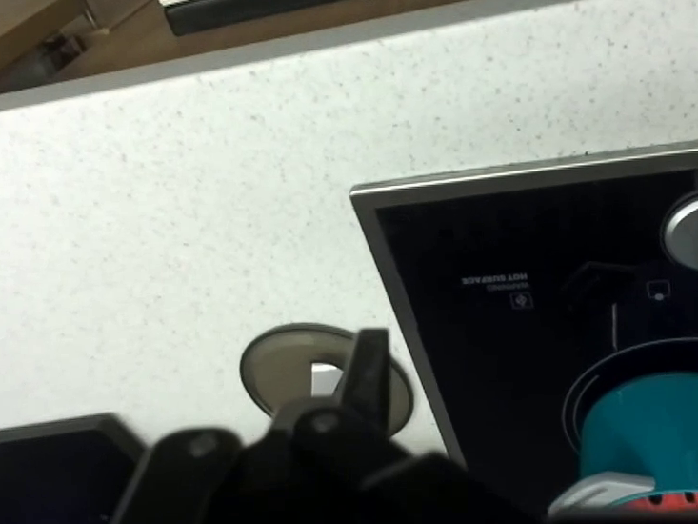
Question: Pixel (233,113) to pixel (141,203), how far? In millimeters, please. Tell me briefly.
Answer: 86 mm

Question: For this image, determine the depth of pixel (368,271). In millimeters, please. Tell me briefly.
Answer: The camera is 378 mm from pixel (368,271).

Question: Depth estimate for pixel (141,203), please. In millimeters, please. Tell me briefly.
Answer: Maybe 390 mm.

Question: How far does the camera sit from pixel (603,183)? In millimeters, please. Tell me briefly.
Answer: 300 mm or so.

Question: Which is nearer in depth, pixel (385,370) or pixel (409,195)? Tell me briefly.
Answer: It looks like pixel (385,370) is nearer.

